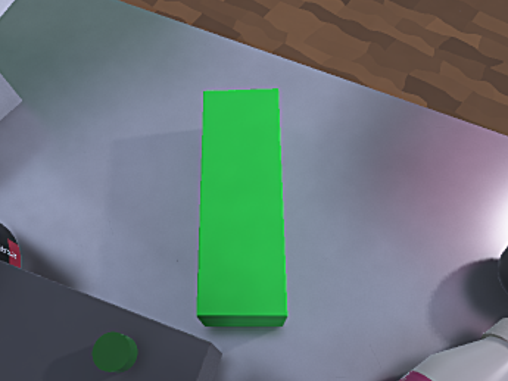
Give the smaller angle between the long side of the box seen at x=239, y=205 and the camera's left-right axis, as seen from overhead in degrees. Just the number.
89
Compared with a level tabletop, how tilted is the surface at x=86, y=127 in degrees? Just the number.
0
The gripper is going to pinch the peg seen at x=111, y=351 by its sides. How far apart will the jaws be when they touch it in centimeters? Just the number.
1.5
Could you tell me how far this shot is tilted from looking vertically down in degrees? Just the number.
25
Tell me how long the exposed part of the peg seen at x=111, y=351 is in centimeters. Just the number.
1.1
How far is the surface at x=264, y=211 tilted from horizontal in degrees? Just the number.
0
